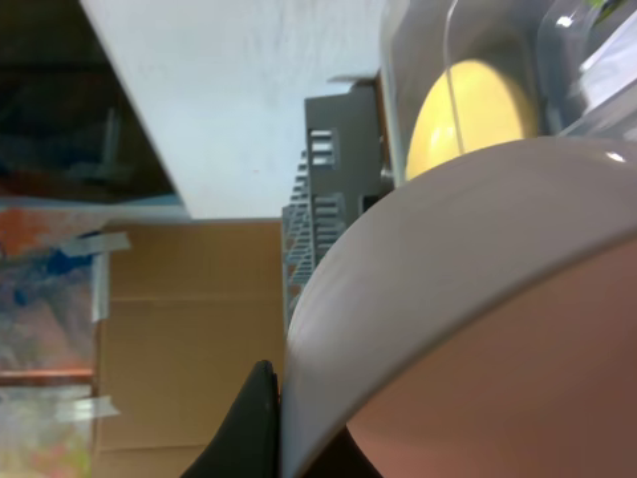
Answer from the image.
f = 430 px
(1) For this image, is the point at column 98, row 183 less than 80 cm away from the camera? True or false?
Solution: False.
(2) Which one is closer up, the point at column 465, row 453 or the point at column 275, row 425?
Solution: point at column 275, row 425
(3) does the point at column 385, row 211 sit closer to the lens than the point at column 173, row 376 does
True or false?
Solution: True.
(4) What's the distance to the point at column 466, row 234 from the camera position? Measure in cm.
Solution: 7
